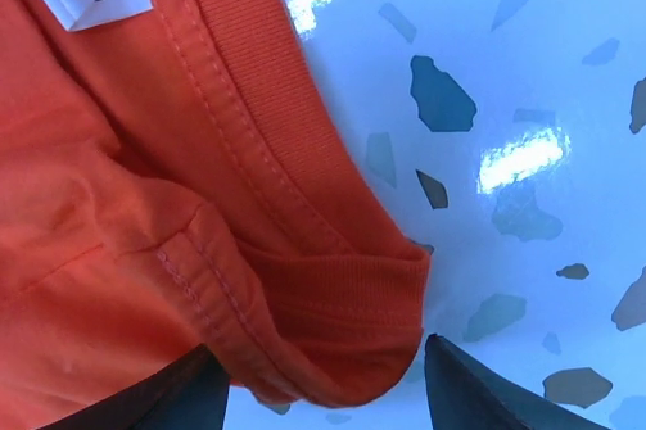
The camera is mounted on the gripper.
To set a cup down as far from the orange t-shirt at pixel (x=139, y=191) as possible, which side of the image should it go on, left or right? Right.
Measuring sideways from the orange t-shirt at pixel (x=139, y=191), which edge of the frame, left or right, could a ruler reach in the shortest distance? Left.
